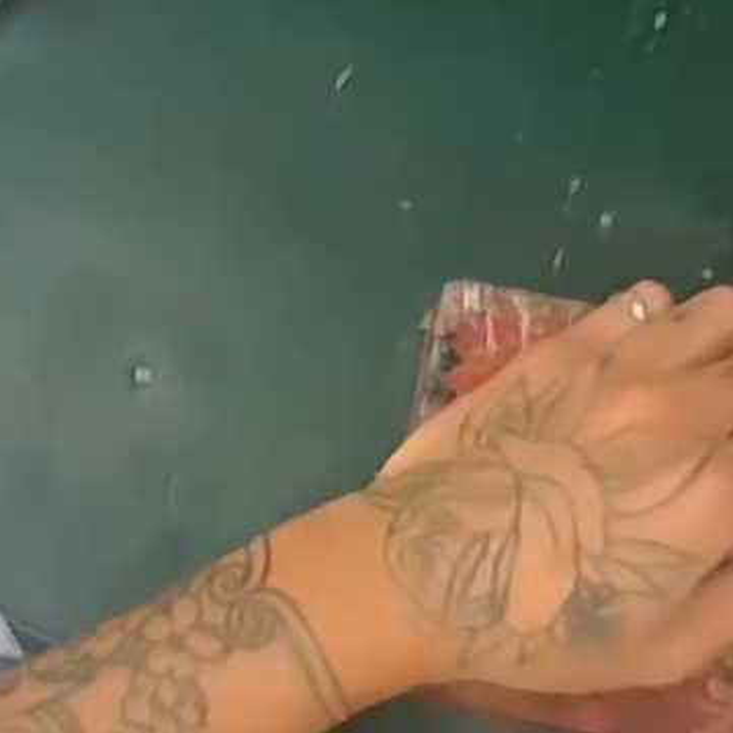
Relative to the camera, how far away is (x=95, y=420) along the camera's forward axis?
0.409 m

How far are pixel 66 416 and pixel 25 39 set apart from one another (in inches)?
5.60

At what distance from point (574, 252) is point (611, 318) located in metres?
0.077

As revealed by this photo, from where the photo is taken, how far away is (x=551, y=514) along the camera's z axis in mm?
318

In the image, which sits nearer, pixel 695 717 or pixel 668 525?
pixel 668 525

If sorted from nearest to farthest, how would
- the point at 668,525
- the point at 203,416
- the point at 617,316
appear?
1. the point at 668,525
2. the point at 617,316
3. the point at 203,416

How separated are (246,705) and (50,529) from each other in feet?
0.378

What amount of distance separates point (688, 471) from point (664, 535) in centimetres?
1.7

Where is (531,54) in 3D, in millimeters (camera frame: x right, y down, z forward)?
(62, -118, 451)

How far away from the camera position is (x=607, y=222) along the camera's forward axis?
44.0 cm

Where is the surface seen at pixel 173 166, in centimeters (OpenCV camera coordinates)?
(-7.1, -7.3, 42.6)

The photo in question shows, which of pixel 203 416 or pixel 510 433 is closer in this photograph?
pixel 510 433

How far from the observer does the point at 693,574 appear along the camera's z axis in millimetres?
315

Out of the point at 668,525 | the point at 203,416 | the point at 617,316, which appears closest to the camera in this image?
the point at 668,525

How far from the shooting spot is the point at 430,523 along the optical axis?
33.0 centimetres

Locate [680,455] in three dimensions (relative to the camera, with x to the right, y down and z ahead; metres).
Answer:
(0.079, 0.022, 0.312)

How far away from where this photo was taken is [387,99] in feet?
1.452

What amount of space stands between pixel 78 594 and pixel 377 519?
118 mm

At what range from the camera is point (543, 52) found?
451 mm

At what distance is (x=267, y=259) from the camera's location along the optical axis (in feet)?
1.399

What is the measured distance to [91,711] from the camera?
1.041ft

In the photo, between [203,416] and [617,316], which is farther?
[203,416]

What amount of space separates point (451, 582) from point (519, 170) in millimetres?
180
